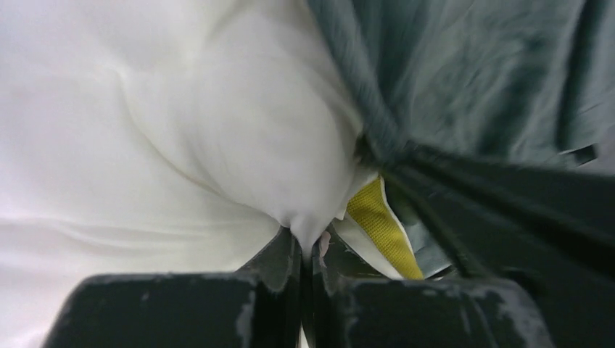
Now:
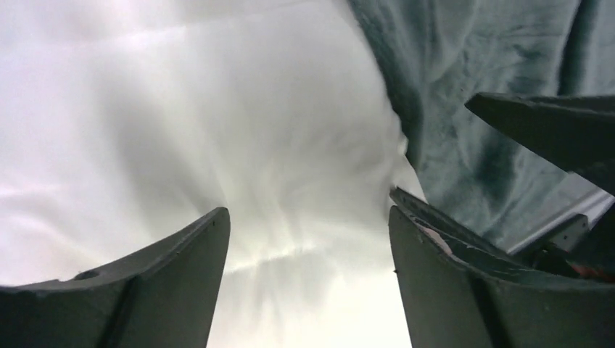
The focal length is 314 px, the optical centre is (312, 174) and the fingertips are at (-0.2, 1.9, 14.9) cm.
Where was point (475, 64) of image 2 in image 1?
[476, 52]
